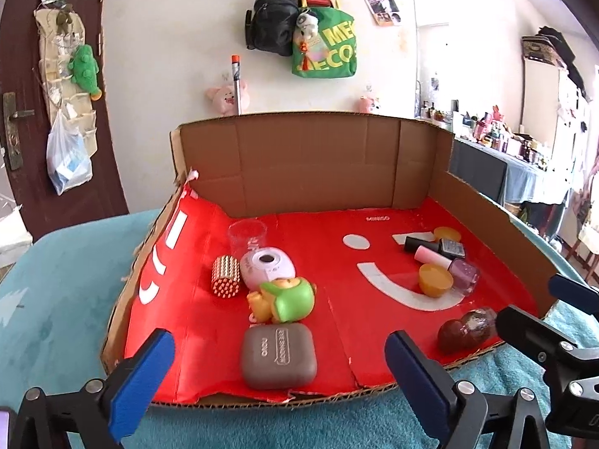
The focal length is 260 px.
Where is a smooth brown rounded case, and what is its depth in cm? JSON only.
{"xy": [279, 358], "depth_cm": 15.2}
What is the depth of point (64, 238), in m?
0.341
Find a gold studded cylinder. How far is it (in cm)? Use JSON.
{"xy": [226, 277], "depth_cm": 21.2}
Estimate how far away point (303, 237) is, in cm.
29.8
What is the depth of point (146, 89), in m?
0.959
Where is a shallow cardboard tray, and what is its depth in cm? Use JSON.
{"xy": [310, 160], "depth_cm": 30.4}
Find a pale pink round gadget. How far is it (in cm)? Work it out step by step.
Pixel: (265, 264)
Edges: (240, 274), (289, 257)
Apparent size = √((289 - 240)² + (274 - 257)²) = 52 px
Real size ≈ 4.6 cm
Distance from the camera = focal length · real size / apparent size = 260 · 4.6 / 52 = 23.0 cm
